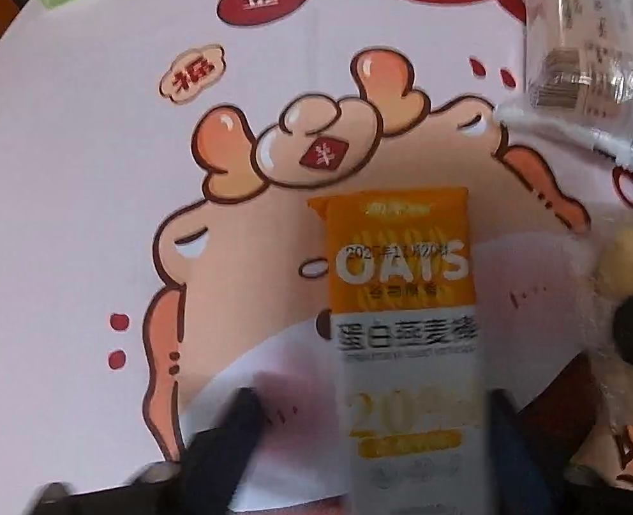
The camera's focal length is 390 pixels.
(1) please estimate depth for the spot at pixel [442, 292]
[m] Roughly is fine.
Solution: 0.11 meters
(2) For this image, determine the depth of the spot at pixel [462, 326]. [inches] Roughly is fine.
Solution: 4 inches
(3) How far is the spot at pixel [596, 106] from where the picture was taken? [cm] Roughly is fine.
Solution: 10 centimeters
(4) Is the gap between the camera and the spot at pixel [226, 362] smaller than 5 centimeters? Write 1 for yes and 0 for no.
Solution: 0
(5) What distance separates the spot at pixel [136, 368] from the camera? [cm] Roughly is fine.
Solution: 13 centimeters
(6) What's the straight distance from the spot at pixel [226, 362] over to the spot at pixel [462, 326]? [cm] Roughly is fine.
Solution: 8 centimeters
